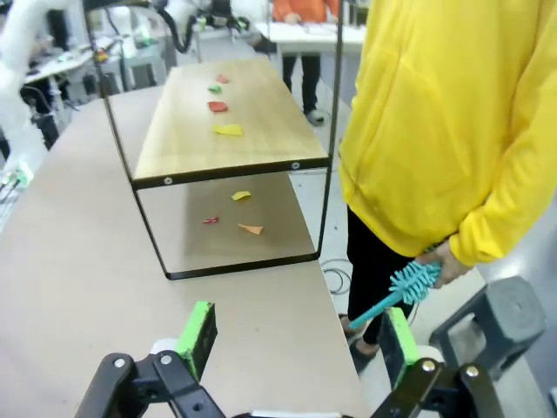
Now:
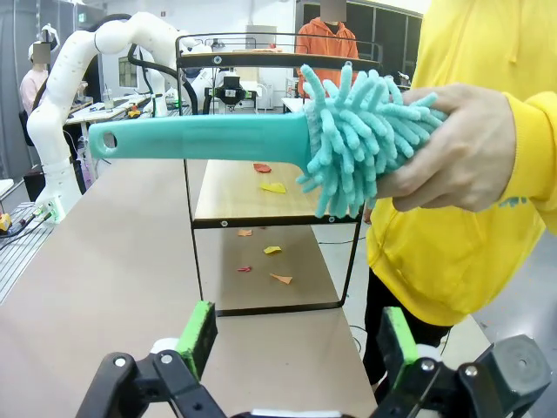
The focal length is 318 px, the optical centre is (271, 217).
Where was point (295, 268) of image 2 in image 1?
[266, 216]
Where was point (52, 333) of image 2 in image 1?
[25, 318]
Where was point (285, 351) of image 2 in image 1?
[259, 315]
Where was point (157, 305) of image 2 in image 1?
[122, 272]
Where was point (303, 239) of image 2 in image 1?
[275, 181]
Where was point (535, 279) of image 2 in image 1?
hidden
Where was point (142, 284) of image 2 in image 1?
[106, 250]
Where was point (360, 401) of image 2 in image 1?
[345, 372]
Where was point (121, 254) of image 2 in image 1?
[84, 219]
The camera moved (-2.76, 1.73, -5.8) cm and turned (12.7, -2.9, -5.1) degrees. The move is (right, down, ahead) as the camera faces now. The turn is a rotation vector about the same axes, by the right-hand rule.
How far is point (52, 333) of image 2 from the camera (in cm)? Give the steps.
Same point in image 1: (25, 318)
Lens distortion: too large to triangulate
Depth ≈ 42.6 cm
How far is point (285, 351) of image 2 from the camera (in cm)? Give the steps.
Same point in image 1: (259, 315)
Lens distortion: too large to triangulate
Depth ≈ 37.5 cm
